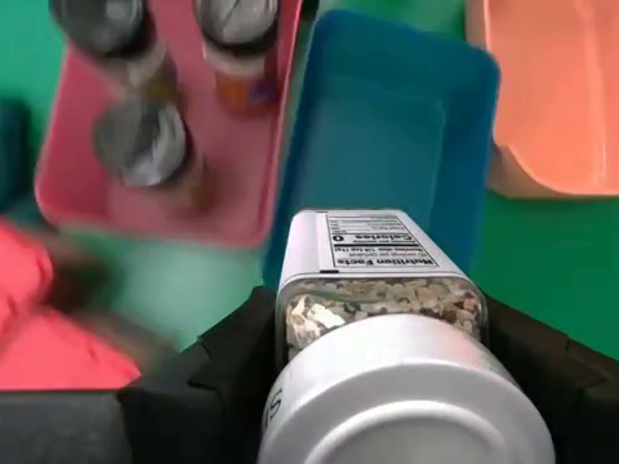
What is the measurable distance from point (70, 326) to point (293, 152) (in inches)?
7.06

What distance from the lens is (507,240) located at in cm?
32.7

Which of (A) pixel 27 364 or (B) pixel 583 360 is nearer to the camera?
(B) pixel 583 360

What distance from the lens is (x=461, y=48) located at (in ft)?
0.888

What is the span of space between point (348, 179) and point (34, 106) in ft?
0.748

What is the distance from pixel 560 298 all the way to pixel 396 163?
17.3 cm

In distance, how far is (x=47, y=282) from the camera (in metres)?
0.215

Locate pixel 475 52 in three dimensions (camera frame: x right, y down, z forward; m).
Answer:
(0.109, -0.119, 0.270)

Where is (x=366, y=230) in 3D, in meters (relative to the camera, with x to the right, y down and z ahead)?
(0.016, -0.001, 0.117)

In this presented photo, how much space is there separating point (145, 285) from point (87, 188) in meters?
0.075

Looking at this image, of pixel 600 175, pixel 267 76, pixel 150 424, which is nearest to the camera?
pixel 150 424

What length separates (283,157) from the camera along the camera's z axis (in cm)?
25.9

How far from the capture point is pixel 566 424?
6.1 centimetres

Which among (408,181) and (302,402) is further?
(408,181)

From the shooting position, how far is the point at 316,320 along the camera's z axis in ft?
0.258

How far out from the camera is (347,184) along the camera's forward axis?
315mm

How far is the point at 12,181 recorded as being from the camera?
0.272m

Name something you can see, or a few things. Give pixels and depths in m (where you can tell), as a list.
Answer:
- blue tray [384,123]: 0.323 m
- clear spice jar [384,328]
